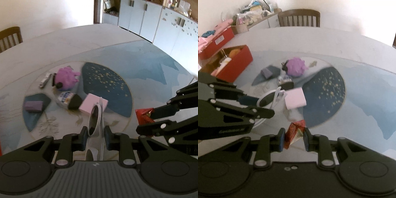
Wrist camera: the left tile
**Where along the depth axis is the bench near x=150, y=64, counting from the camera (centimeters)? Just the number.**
33.7

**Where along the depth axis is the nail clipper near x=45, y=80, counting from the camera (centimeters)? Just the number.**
25.5

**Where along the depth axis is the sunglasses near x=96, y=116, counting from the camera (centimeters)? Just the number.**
14.7

